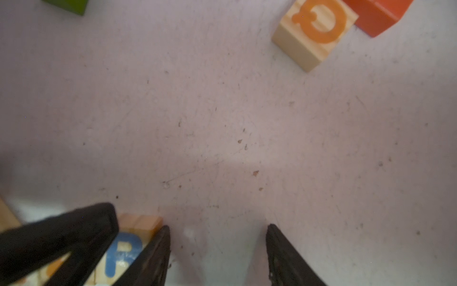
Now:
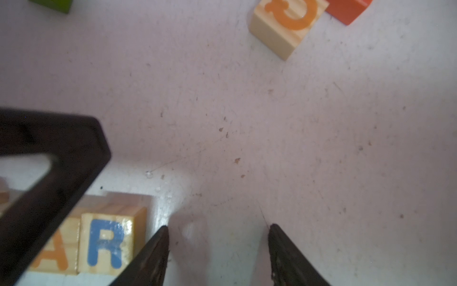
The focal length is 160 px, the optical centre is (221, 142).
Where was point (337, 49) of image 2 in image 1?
[361, 62]
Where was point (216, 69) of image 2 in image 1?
[237, 79]
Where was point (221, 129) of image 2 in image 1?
[239, 141]
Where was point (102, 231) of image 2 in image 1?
[120, 243]
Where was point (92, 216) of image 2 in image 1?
hidden
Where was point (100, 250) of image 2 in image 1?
[118, 262]
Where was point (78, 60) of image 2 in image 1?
[94, 65]
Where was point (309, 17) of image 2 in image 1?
[337, 31]
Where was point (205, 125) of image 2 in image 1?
[223, 136]
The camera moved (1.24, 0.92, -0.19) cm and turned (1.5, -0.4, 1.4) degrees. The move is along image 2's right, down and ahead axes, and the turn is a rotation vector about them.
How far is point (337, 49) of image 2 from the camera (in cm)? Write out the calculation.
Same point in image 1: (361, 62)
Lens distortion: small, but non-square pixels can throw off triangulation
Depth by eye ≈ 10.1 cm
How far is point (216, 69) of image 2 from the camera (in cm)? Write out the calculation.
Same point in image 1: (237, 79)
Lens distortion: small, but non-square pixels can throw off triangulation
Depth by eye ≈ 10.2 cm
